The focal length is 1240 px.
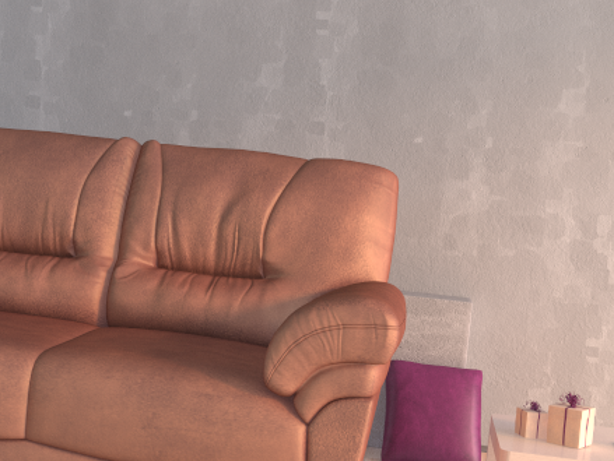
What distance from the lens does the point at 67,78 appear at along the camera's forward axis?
177 inches

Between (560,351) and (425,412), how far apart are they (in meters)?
0.60

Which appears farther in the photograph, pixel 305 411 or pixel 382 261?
pixel 382 261

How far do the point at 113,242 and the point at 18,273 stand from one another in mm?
276

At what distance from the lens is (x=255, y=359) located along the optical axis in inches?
120

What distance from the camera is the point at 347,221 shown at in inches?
134

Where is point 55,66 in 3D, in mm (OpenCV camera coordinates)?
(-922, -601, 4509)

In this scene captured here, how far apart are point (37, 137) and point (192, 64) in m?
1.00

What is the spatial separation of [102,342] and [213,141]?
63.5 inches

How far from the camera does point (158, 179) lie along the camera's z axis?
3.49 meters

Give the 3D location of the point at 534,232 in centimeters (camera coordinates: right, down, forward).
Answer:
(79, 1, 436)

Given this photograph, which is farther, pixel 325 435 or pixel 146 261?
pixel 146 261

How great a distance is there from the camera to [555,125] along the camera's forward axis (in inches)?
171

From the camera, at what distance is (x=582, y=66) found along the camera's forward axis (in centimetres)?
433

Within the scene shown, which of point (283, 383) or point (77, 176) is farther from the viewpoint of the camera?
point (77, 176)

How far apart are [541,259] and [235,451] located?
1969mm

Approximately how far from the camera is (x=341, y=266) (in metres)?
3.38

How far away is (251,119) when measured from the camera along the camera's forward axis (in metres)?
4.44

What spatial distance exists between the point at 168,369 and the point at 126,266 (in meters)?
0.69

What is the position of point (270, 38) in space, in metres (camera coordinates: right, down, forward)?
(-0.13, -0.68, 4.43)

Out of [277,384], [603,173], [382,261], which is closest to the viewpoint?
[277,384]

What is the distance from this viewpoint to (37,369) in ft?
9.08

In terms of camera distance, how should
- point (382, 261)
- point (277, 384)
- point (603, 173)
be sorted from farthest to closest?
point (603, 173)
point (382, 261)
point (277, 384)
